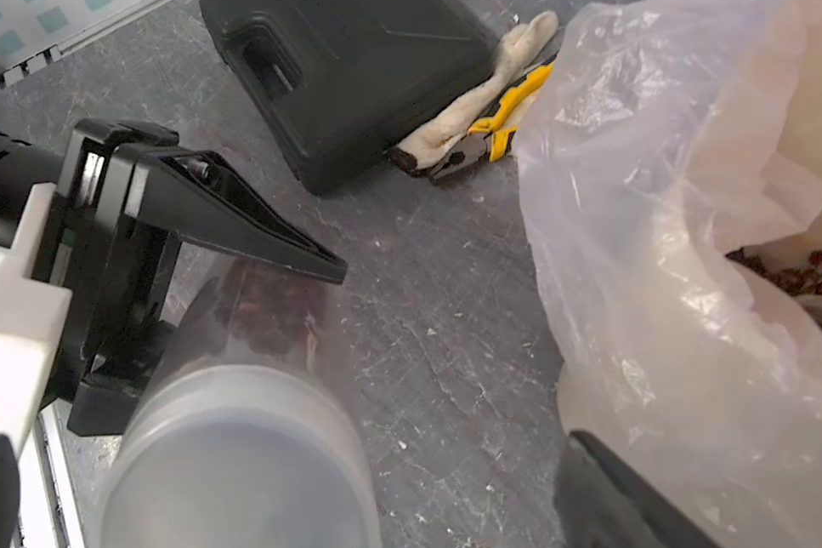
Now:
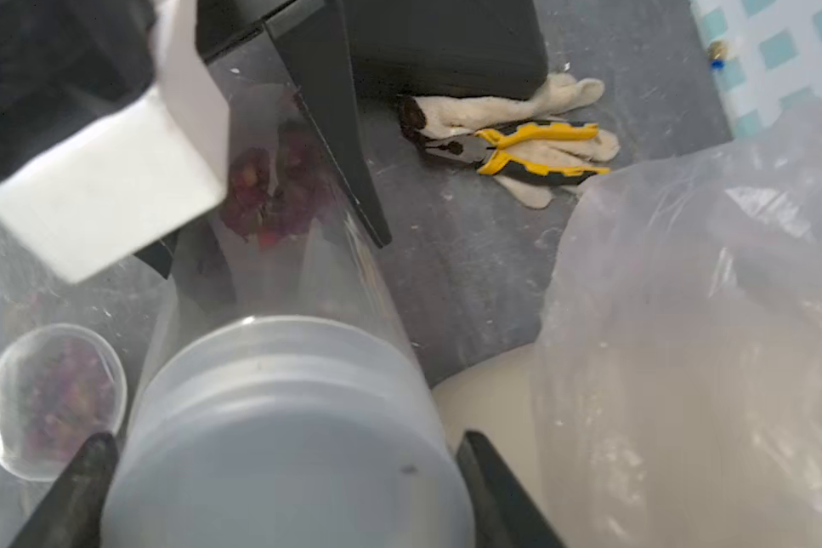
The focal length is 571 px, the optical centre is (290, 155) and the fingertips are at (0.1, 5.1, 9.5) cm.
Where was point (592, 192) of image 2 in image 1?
[521, 148]
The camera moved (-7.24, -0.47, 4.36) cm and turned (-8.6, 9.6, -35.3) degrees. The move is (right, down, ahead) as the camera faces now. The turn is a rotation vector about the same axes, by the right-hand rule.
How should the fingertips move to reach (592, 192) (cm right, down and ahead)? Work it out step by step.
Same point in image 1: (521, 148)
Lens distortion: small
Without the rotation = (521, 148) rotated by (8.6, -9.6, 35.3) degrees = (410, 170)
Parallax in x = 410 - 592 = -182 px
Pixels from centre = 410 - 290 = 120 px
Depth = (focal length * move right - pixels from centre * move ahead) / parallax = (571 * (-7.24) - 120 * 4.36) / (-182) = (-4134.04 - 523.2) / (-182) = -4657.24 / (-182) = 25.6 cm
Right of the camera ≈ 13.6 cm
Down from the camera ≈ 1.5 cm
From the fingertips = (right, down, depth) - fingertips = (13.6, 1.5, 25.6) - (0.1, 5.1, 9.5) = (13.5, -3.6, 16.1) cm
Between the fingers? no
